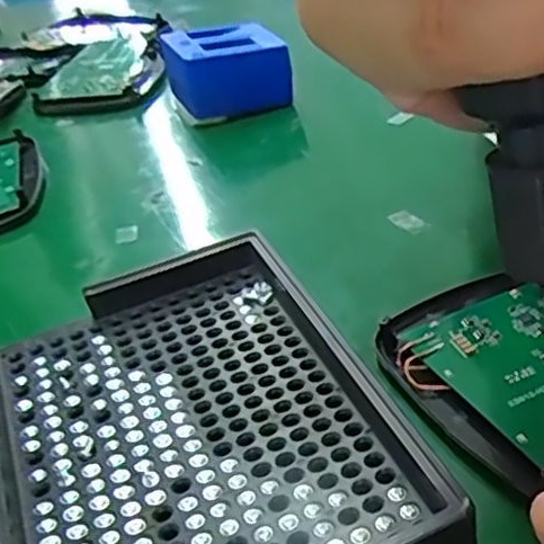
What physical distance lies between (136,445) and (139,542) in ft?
0.10

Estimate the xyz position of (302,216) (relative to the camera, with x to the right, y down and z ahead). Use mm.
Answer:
(13, -21, 309)

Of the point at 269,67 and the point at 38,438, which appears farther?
the point at 269,67

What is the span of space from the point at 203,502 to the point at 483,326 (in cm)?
9.6

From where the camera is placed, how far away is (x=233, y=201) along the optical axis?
0.33 m

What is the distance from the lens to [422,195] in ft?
0.99

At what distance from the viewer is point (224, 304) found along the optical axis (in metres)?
0.24

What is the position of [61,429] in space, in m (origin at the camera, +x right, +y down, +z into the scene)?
(-0.054, 0.042, 0.204)

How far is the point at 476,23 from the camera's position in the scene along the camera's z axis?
0.360 ft

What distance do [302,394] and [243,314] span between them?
0.146ft

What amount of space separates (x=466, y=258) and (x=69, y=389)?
0.14 meters

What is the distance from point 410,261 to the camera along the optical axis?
26.5cm

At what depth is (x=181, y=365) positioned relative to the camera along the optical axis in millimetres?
217

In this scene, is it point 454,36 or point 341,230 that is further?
point 341,230

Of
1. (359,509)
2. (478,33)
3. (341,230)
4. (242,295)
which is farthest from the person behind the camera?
(341,230)

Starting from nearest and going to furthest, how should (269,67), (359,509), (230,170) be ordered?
(359,509) < (230,170) < (269,67)

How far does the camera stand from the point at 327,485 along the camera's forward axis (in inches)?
6.52

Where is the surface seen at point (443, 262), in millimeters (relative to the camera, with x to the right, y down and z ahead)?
(60, -3, 260)

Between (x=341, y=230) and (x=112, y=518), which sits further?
(x=341, y=230)

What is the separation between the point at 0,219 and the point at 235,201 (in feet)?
0.32

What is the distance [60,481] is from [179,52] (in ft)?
0.86

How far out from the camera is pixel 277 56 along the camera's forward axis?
0.40 m

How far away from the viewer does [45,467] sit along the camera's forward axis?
0.631ft
